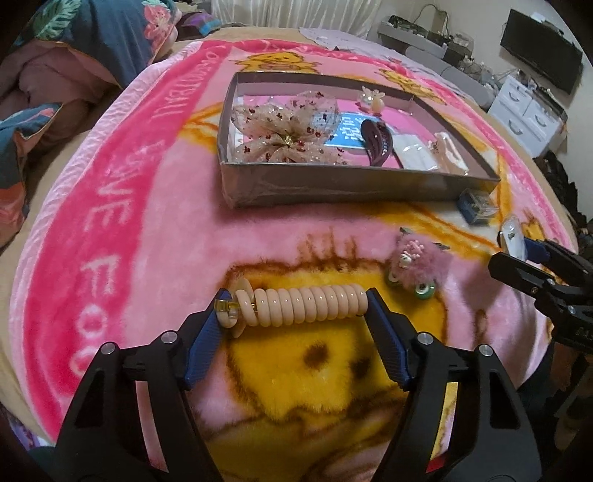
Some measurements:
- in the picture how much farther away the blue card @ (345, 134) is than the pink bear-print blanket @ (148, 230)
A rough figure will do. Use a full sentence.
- The front-to-back separation from the pink bear-print blanket @ (148, 230) back to the blue card @ (345, 134) is 92 mm.
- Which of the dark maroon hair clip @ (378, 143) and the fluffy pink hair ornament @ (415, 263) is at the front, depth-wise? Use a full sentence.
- The nearer to the camera, of the dark maroon hair clip @ (378, 143) and the fluffy pink hair ornament @ (415, 263), is the fluffy pink hair ornament.
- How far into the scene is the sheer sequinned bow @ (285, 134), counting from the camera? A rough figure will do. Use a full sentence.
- The z-distance from the camera to the sheer sequinned bow @ (285, 134) is 165 mm.
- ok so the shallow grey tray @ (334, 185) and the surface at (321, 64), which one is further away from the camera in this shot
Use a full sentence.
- Comparing how far the shallow grey tray @ (334, 185) and the surface at (321, 64) are from the camera, the farther is the surface at (321, 64).
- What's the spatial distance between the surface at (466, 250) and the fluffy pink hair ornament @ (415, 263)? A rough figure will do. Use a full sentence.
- The distance separating the surface at (466, 250) and the fluffy pink hair ornament @ (415, 263) is roughly 98 mm.
